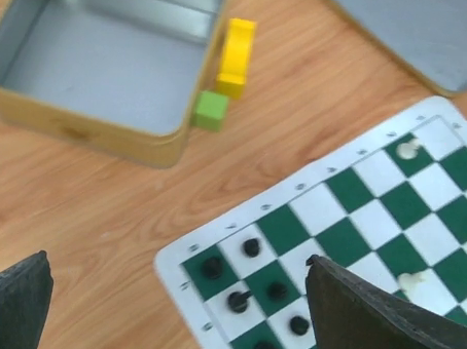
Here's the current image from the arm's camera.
the board near [385, 212] left/right of gripper - right
fingertips to the board near [385, 212] along approach axis - 16.9 cm
